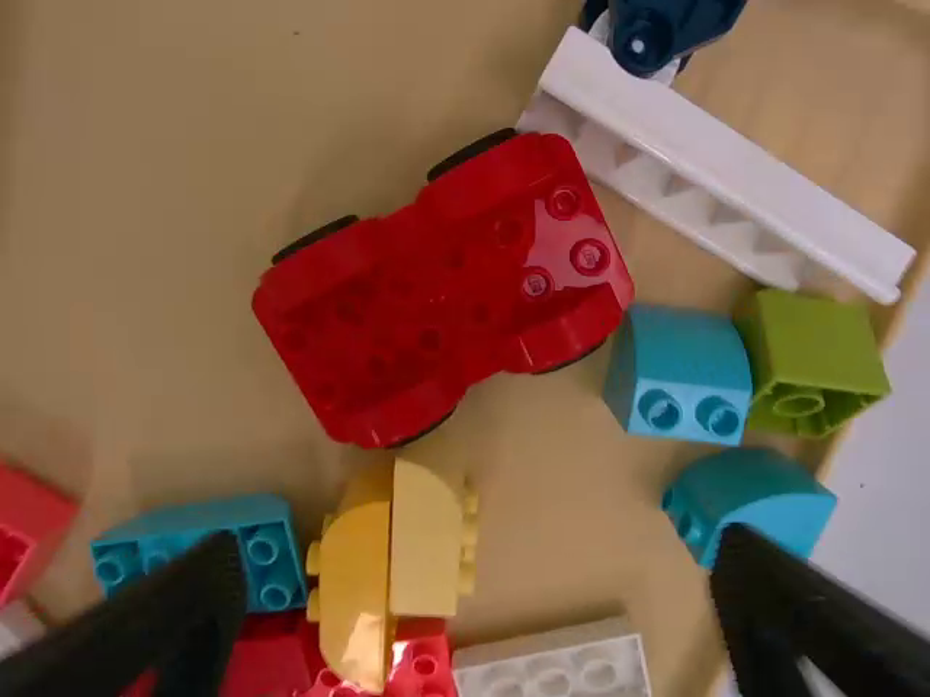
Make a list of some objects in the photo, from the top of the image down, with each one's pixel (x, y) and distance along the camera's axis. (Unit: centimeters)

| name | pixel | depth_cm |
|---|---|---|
| white toy block | [643, 141] | 12.5 |
| red toy car | [507, 259] | 14.8 |
| green toy block | [815, 363] | 15.5 |
| teal toy block | [683, 373] | 15.4 |
| blue toy block | [767, 491] | 16.2 |
| red toy block | [34, 517] | 17.9 |
| yellow toy block | [433, 524] | 15.9 |
| yellow toy block | [350, 559] | 16.4 |
| white toy block | [602, 657] | 19.4 |

